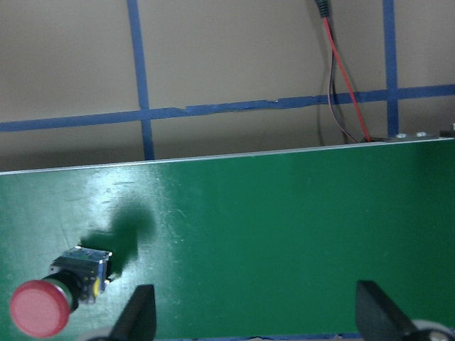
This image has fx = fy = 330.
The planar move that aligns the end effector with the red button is 0.145 metres left and 0.050 metres down.
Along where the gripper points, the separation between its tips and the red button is 0.066 metres.
